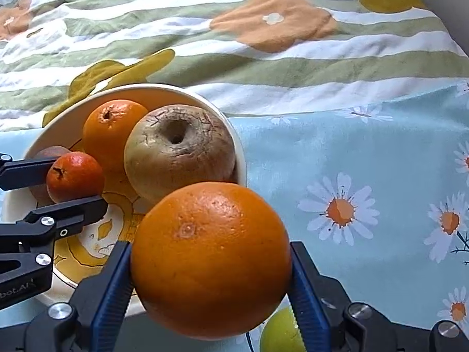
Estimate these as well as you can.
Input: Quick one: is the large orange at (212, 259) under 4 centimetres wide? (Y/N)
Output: N
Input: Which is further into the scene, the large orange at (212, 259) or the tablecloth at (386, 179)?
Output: tablecloth
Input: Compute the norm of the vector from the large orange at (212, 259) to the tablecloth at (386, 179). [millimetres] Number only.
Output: 202
